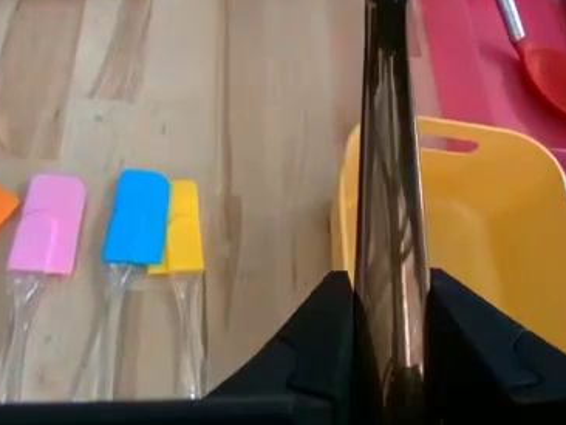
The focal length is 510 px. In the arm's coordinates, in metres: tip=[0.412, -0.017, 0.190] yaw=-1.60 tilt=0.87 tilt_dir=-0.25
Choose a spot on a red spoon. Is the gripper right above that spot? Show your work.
Red spoon: pixel (565, 84)
Going straight down, the gripper lands at: (272, 407)
Offset right in the image: about 0.240 m
Offset up in the image: about 0.279 m
Image right, in the arm's axes = (cos(yaw), sin(yaw)) = (cos(-1.60), sin(-1.60)) = (-0.029, -1.000)
Image up, in the arm's axes = (-sin(yaw), cos(yaw)) = (1.000, -0.029)
Move = offset right * image right + offset up * image up = 0.240 * (-0.029, -1.000) + 0.279 * (1.000, -0.029) = (0.272, -0.248) m
New position = tip + move = (0.412, -0.017) + (0.272, -0.248) = (0.684, -0.265) m
Length of the move = sqrt(0.272^2 + (-0.248)^2) = 0.368 m
Lined up (within 0.02 m)? 0.368 >= 0.02, so no
